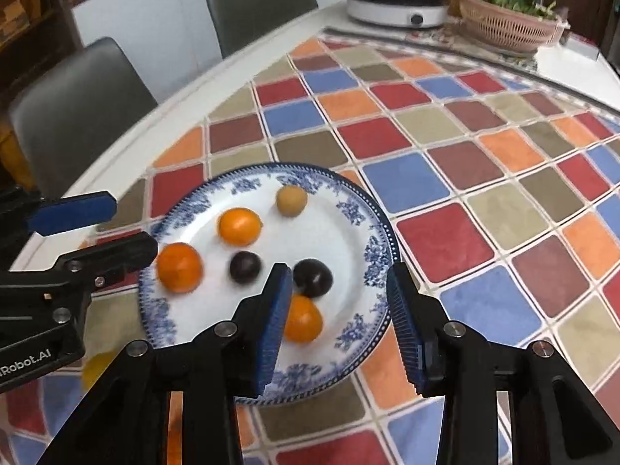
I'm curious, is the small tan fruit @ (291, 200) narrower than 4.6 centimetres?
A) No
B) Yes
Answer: B
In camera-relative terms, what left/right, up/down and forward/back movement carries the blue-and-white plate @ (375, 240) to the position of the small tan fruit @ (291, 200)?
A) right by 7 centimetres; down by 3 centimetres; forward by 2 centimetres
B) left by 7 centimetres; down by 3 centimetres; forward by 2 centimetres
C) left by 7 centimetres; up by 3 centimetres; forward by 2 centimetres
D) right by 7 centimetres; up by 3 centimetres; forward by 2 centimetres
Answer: C
